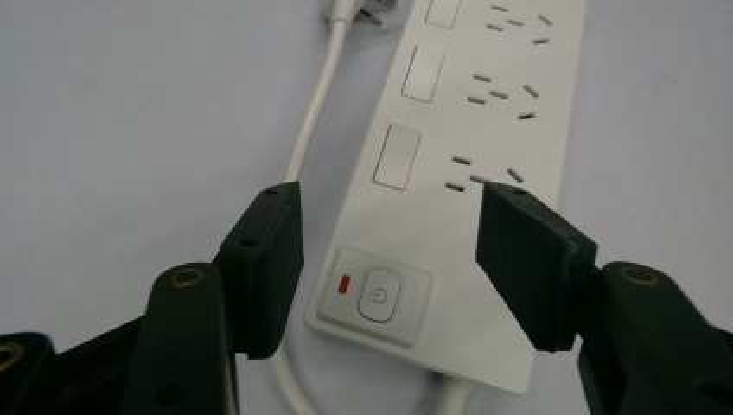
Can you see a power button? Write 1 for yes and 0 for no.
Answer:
1
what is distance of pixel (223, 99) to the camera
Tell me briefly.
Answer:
19.3 cm, roughly.
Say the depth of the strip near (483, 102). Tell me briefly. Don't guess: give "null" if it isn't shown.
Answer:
Roughly 17.0 cm from the viewpoint.
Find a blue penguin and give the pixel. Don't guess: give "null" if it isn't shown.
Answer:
null
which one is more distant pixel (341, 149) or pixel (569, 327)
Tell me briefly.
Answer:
Pixel (341, 149) is the farther one.
